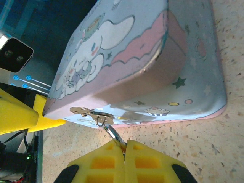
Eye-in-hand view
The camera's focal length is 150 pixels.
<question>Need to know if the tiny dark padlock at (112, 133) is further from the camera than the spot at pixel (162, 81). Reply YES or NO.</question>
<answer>YES.</answer>
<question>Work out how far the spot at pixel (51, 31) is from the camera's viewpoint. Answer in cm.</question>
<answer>58.5</answer>
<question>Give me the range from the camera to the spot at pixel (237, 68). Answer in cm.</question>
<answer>9.9</answer>
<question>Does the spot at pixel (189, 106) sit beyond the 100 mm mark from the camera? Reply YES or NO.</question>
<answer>NO.</answer>
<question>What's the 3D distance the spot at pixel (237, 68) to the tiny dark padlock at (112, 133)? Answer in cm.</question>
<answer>9.3</answer>
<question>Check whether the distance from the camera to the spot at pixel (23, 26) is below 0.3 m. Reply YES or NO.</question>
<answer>NO.</answer>
